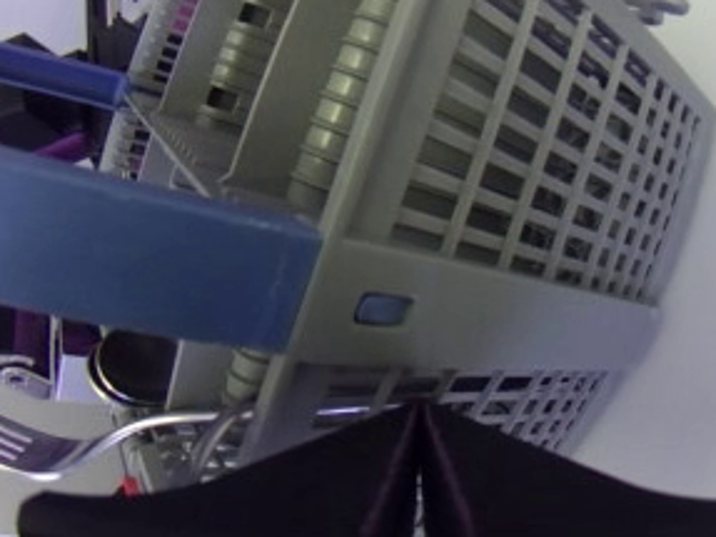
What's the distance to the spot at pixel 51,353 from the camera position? 475mm
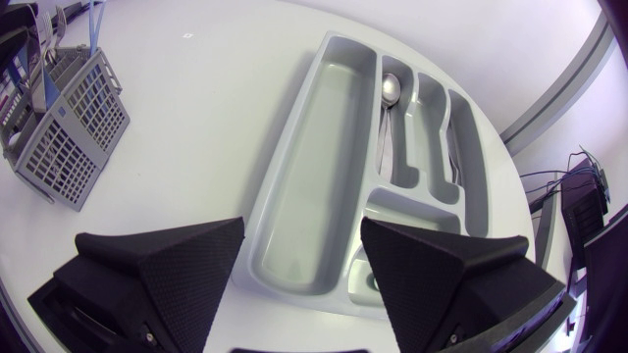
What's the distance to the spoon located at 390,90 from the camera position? 317mm
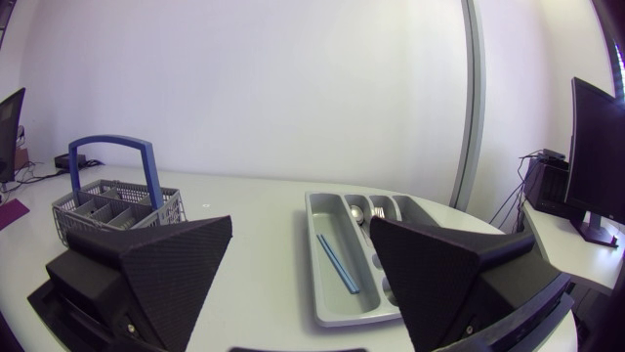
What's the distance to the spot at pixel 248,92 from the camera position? 745mm
